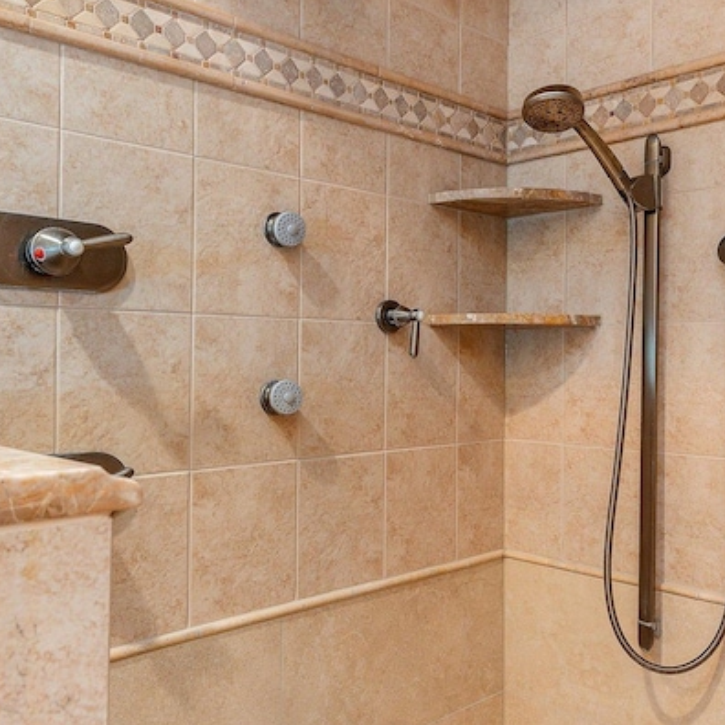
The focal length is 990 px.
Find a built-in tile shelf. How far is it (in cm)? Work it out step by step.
Location: (515, 200)
Endpoints: (431, 200), (599, 200)
Apparent span = 599 - 431 = 168 px
Physical span ≈ 28.7 cm
Distance from the camera = focal length × physical span / apparent span = 990 × 28.7 / 168 = 169.1 cm
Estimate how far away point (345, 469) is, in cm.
160.4
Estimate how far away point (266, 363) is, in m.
1.492
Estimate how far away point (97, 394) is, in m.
1.306
